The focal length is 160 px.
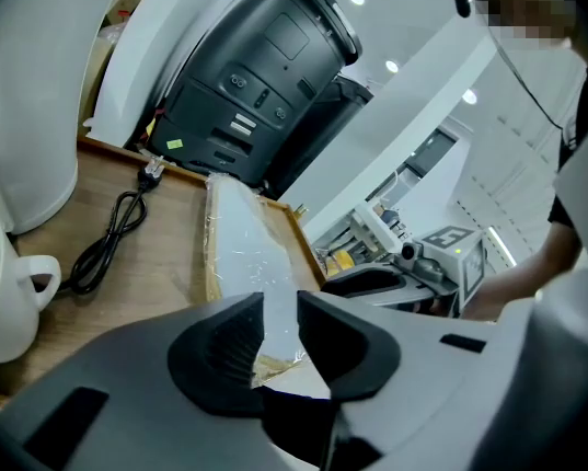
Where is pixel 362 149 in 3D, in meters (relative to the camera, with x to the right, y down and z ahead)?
(0.288, -0.345, 0.596)

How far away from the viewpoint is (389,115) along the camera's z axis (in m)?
0.522

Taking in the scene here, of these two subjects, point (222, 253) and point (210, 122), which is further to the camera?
point (210, 122)

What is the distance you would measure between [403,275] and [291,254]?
0.634 ft

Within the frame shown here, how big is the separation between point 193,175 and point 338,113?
3.095 feet

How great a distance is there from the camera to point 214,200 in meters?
0.209

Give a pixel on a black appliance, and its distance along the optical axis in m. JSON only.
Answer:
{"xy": [264, 83], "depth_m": 0.448}

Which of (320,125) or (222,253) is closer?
(222,253)

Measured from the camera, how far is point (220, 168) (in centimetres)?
65.7

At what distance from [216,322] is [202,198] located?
0.209m

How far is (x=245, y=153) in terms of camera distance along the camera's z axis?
0.671 m

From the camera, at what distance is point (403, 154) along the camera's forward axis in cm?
60.0

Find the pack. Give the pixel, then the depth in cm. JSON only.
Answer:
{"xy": [246, 252], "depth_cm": 19.0}

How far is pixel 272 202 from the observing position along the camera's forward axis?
0.360 metres

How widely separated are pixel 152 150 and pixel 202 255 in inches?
24.59

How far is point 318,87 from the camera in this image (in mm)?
553

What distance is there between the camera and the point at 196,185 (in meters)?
0.231

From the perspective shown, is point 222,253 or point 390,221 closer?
point 222,253

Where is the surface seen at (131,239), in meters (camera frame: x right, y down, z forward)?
(-0.172, 0.009, 0.131)
